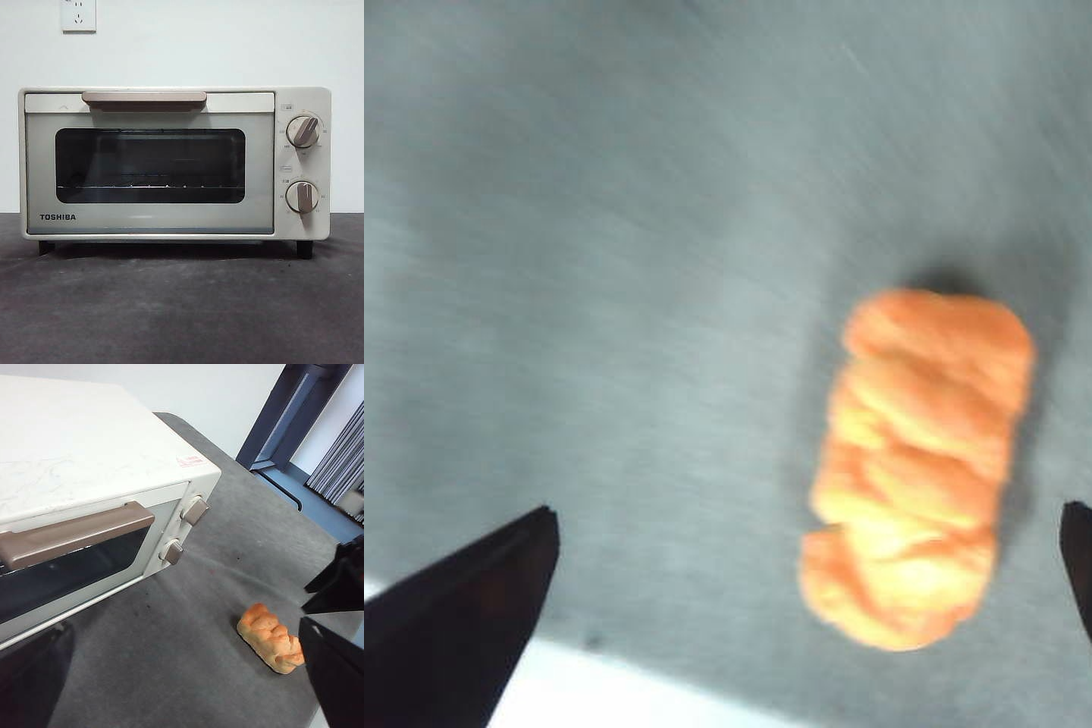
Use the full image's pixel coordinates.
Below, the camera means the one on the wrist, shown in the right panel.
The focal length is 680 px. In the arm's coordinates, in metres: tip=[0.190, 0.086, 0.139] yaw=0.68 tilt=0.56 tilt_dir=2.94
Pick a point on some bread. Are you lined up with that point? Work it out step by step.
Bread: pixel (921, 462)
Where the gripper would land: (918, 475)
Error right in the picture ~ 0.000 m
Error up in the picture ~ 0.004 m
Picture right, in the arm's axes = (cos(yaw), sin(yaw)) = (cos(0.68), sin(0.68)) = (0.778, 0.629)
Picture up, in the arm's axes = (-sin(yaw), cos(yaw)) = (-0.629, 0.778)
Move = error right * picture right + error up * picture up = 0.000 * (0.778, 0.629) + 0.004 * (-0.629, 0.778) = (-0.003, 0.003) m
Goal = tip + move = (0.190, 0.086) + (-0.003, 0.003) = (0.187, 0.089) m
Length of the move = sqrt((-0.003)**2 + 0.003**2) = 0.004 m
Lined up (within 0.02 m)? 0.004 < 0.02, so yes
